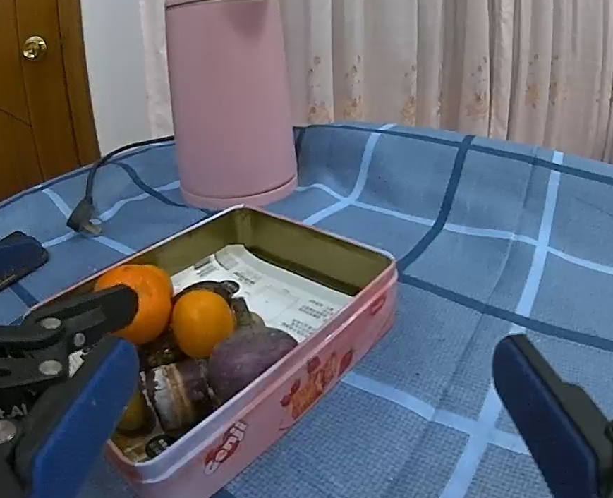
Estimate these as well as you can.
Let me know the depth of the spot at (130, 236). The range from the camera to the spot at (130, 236) is 40.4cm.
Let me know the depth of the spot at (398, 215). The range from the camera to the spot at (398, 215) is 42.7cm.
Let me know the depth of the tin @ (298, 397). The range from the camera to the tin @ (298, 397) is 21.3cm.
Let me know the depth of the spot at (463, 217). The range from the camera to the spot at (463, 217) is 40.2cm.
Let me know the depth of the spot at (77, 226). The range from the camera to the spot at (77, 226) is 39.3cm.
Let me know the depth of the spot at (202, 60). The range from the camera to the spot at (202, 60) is 38.3cm.
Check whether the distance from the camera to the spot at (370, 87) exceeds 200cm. No
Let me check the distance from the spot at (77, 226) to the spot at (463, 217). The 3D distance between the spot at (77, 226) and the spot at (463, 217) comes to 38.5cm.
